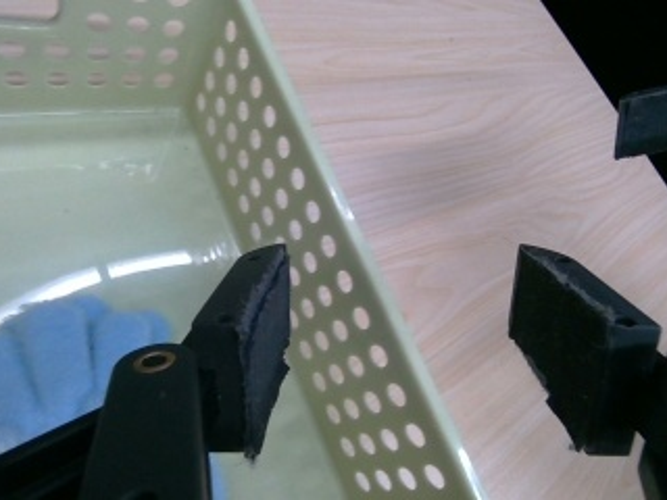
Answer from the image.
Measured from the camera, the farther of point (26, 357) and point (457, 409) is point (457, 409).
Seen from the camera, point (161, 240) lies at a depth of 21.9 cm.
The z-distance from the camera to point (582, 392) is 7.3 cm.
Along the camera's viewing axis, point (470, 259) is 31.0 cm out.
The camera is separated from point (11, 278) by 18.7 cm.
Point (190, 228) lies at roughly 22.7 cm from the camera.
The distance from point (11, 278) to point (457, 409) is 22.4 cm.
